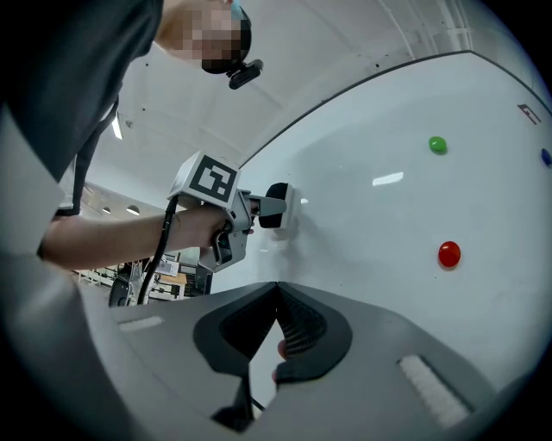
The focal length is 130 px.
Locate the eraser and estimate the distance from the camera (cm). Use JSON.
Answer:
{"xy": [276, 191], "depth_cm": 28.3}

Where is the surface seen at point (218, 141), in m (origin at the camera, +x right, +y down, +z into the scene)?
(-1.407, -1.816, 2.714)

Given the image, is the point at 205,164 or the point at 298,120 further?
the point at 298,120

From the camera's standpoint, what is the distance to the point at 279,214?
27.0 cm

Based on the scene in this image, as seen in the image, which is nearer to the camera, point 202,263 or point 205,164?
point 205,164

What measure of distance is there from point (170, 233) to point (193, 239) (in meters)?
0.031

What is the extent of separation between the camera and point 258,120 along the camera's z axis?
221.5 centimetres

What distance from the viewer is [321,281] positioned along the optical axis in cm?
18.8

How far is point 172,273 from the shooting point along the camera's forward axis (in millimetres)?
2308

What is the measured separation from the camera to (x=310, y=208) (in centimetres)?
25.3

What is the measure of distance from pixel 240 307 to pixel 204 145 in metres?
3.760

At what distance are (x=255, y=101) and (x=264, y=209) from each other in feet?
8.741

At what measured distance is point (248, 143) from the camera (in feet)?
9.077

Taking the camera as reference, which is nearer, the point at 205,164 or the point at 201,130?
the point at 205,164

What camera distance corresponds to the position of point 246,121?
2261mm

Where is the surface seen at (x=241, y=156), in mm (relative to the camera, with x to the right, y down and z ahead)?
(-941, -1587, 3143)

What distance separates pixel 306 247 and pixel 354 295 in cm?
11.1

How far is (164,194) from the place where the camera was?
3.015 m
